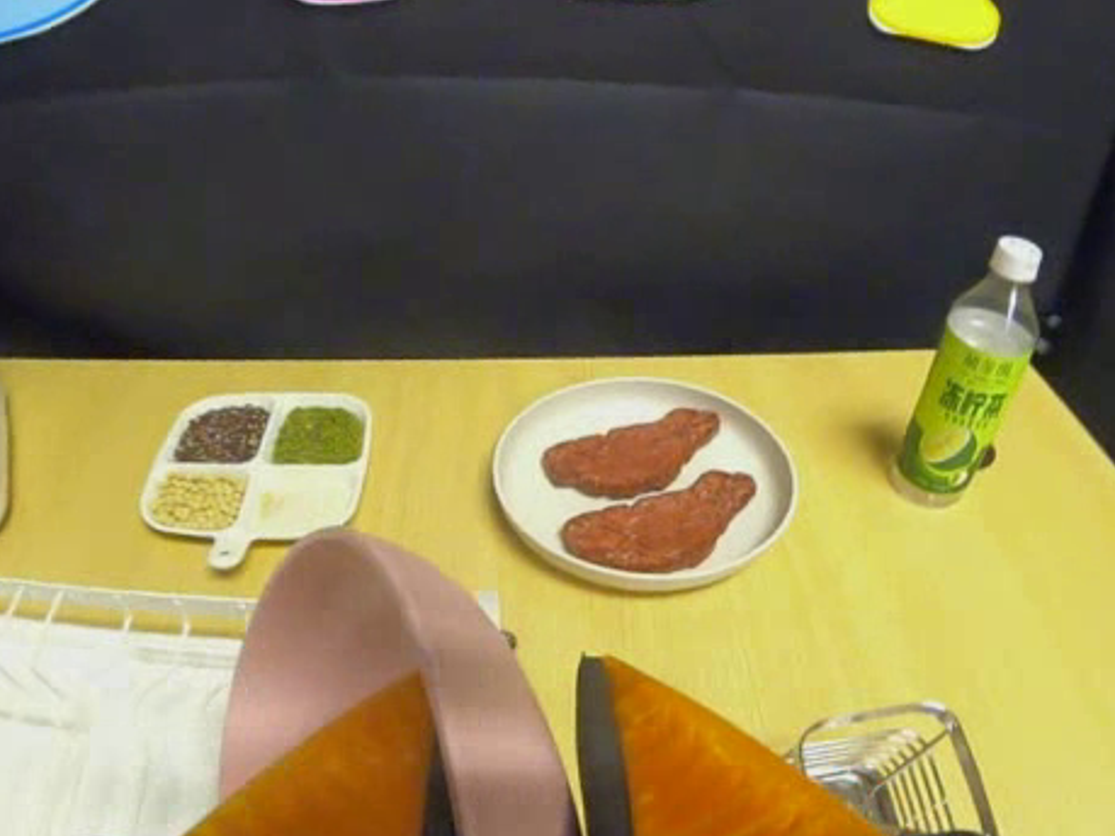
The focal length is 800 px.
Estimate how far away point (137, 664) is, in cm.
36.3
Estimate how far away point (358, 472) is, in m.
0.495
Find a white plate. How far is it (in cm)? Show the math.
Position in the image: (586, 407)
Opposite edges: (494, 484), (795, 484)
Apparent size = 795 - 494 = 301 px
Real size: about 19.4 cm
Depth = focal length * real size / apparent size = 800 * 19.4 / 301 = 51.6 cm
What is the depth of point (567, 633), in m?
0.410
